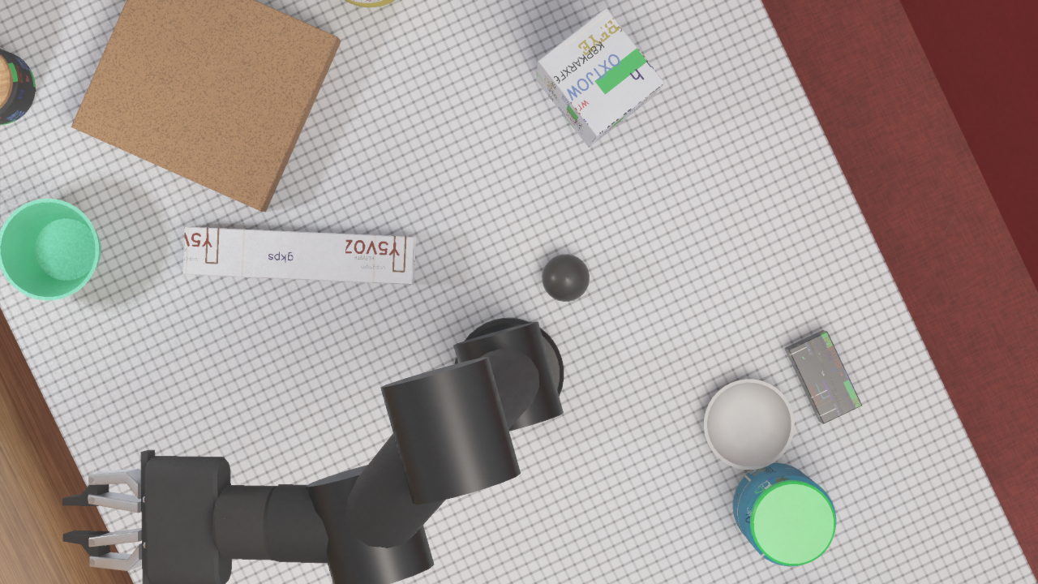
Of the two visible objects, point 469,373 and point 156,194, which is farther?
point 156,194

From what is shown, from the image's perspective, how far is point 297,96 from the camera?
1.973 metres

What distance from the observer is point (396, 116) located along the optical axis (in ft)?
6.614

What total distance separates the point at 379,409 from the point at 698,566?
322mm

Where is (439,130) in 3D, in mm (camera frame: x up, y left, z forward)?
(145, 72, 2016)

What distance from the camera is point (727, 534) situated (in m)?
2.024

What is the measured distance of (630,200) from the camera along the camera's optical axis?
201.8 cm

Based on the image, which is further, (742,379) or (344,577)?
(742,379)

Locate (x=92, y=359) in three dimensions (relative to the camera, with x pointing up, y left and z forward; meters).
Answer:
(-0.061, 0.385, 2.020)

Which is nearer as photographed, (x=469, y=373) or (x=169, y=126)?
(x=469, y=373)

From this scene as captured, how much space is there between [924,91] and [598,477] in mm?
893

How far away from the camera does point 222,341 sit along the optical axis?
202.0cm

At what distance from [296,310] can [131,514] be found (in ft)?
0.779

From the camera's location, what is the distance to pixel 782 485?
188.4 cm

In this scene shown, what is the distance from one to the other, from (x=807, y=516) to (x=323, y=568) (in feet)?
1.463

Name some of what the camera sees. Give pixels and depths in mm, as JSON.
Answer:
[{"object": "box", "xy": [299, 255], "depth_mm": 1984}]

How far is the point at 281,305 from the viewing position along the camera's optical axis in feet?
6.625

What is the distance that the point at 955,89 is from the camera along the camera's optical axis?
2.625 meters
